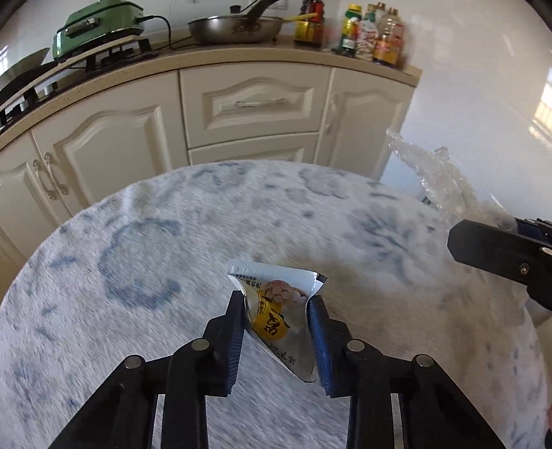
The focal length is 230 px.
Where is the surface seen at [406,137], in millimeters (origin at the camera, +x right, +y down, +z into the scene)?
(505, -348, 772)

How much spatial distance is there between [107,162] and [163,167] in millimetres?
145

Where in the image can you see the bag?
(437,178)

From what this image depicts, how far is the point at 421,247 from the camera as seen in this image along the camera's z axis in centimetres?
14.5

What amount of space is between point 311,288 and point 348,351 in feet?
0.140

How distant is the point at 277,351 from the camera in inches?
3.63

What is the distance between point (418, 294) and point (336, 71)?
1.945 ft

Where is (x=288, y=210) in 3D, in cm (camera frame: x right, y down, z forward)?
(0.8, -0.9, 15.3)

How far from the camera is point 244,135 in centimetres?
55.3

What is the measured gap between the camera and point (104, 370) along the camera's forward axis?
7.4 centimetres

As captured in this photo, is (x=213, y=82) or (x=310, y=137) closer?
(x=213, y=82)

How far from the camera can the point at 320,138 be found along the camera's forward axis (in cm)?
65.7

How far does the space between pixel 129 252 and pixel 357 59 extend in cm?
67.7

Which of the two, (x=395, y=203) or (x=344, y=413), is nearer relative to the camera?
(x=344, y=413)

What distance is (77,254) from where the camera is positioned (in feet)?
0.381

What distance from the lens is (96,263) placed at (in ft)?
0.374

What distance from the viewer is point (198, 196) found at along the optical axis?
155 mm

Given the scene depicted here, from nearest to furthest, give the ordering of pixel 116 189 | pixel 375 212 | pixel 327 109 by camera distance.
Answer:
pixel 375 212, pixel 116 189, pixel 327 109
